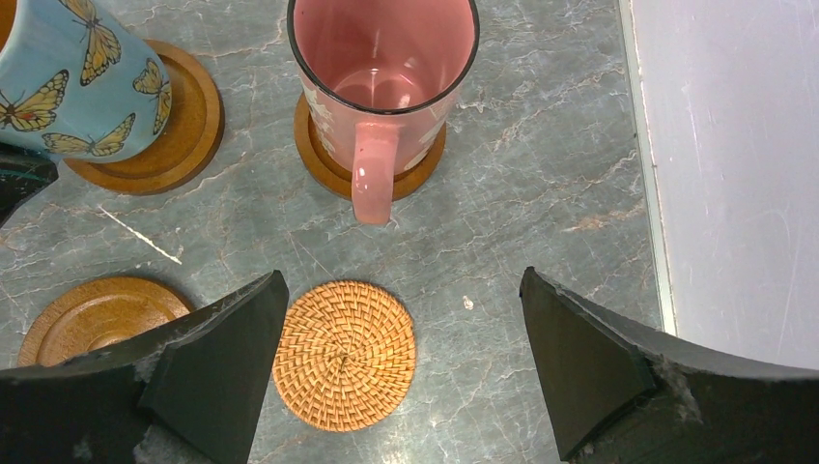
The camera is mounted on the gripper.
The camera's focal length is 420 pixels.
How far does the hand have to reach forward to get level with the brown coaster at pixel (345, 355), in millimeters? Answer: 32 millimeters
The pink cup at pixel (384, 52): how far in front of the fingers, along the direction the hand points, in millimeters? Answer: 188 millimeters
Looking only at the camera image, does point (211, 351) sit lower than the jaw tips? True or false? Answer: True
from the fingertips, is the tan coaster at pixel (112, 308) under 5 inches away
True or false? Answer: False
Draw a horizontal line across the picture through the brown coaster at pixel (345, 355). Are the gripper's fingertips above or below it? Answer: Above
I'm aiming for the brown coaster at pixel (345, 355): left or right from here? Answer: Left
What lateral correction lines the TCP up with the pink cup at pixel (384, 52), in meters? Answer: 0.014 meters to the left
